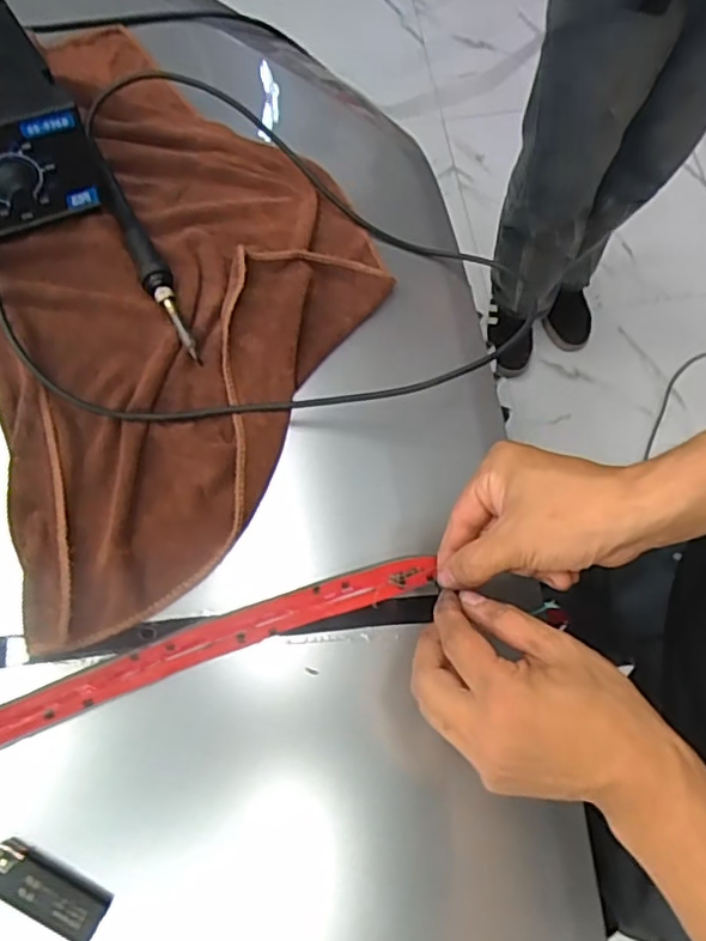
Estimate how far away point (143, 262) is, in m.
0.489
